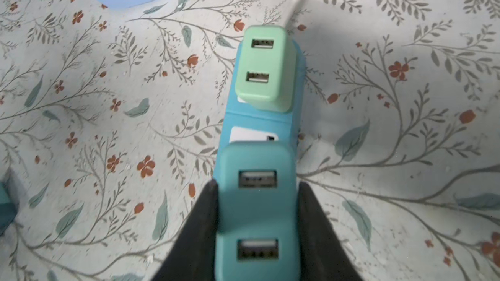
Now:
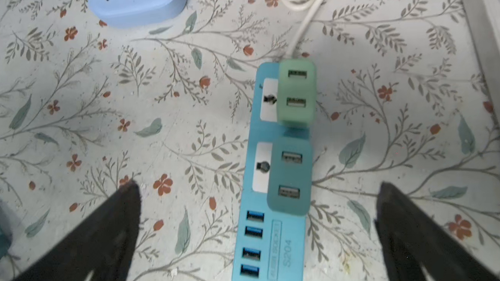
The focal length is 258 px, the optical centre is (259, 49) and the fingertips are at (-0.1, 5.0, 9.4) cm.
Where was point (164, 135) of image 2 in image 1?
[150, 115]
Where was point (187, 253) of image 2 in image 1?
[163, 240]
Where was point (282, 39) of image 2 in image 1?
[276, 12]
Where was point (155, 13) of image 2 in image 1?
out of view
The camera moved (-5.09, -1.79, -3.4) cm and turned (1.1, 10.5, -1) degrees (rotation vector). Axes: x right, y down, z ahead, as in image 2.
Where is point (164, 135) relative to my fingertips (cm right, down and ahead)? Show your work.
Match in image 1: (150, 115)
Lens distortion: small
Corrected for the turn = (150, 115) rotated by (-1.1, -10.5, 1) degrees = (87, 125)
Shift in x = 87 - 164 = -77 px
Pixels from centre = 87 - 259 = -172 px
Depth = (focal length * move right - pixels from centre * move ahead) / shift = (258 * (-5.09) - (-172) * (-3.4)) / (-77) = (-1313.22 - 584.8) / (-77) = -1898.02 / (-77) = 24.6 cm
Right of the camera: about -9.0 cm
Down from the camera: about 7.7 cm
From the fingertips = (right, down, depth) - fingertips = (-9.0, 7.7, 24.6) - (-0.1, 5.0, 9.4) = (-8.9, 2.7, 15.2) cm
Is that point where the fingertips would close? no
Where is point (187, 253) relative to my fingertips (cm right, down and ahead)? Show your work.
Match in image 1: (163, 240)
Lens distortion: small
Corrected for the turn = (163, 240) rotated by (-1.1, -10.5, 1) degrees = (99, 264)
Shift in x = 99 - 187 = -88 px
Pixels from centre = 99 - 259 = -160 px
Depth = (focal length * move right - pixels from centre * move ahead) / shift = (258 * (-5.09) - (-160) * (-3.4)) / (-88) = (-1313.22 - 544) / (-88) = -1857.22 / (-88) = 21.1 cm
Right of the camera: about -5.8 cm
Down from the camera: about 15.7 cm
From the fingertips = (right, down, depth) - fingertips = (-5.8, 15.7, 21.1) - (-0.1, 5.0, 9.4) = (-5.7, 10.7, 11.7) cm
Is that point where the fingertips would close? no
